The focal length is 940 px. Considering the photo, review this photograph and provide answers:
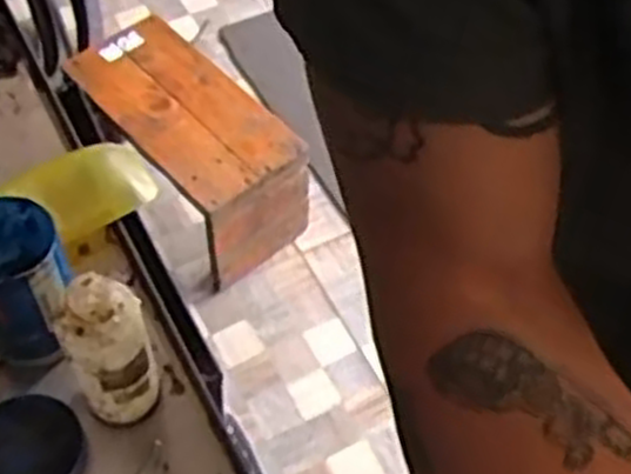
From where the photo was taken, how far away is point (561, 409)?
0.284 m

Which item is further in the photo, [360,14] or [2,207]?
[2,207]

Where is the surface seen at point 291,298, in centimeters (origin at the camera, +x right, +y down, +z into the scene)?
(-3.9, 10.3, 159.4)

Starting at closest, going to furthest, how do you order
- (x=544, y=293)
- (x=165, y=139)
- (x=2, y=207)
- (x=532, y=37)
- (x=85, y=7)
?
(x=532, y=37), (x=544, y=293), (x=2, y=207), (x=165, y=139), (x=85, y=7)

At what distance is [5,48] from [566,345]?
478 millimetres

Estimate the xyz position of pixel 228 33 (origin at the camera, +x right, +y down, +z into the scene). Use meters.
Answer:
(-0.177, -0.415, 1.905)

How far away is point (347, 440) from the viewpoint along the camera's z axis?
1.455 metres

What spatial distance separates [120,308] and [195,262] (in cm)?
117.7

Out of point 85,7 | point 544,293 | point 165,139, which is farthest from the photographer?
point 85,7

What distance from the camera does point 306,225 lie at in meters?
1.649

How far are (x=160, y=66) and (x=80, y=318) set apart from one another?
1.181 m

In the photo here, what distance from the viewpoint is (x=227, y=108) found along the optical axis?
1.500 metres

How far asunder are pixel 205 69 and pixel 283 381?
1.729 ft

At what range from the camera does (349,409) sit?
1489mm

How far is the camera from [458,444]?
284mm

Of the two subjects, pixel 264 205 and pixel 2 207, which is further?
pixel 264 205

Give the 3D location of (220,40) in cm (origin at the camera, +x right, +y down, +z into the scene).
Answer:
(-19.4, -40.0, 190.5)

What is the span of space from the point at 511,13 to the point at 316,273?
135.9 cm

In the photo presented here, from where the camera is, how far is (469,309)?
305 mm

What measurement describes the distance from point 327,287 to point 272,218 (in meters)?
0.153

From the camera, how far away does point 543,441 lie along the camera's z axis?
0.906 ft

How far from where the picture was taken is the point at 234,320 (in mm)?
1546

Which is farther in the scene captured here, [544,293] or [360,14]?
[544,293]
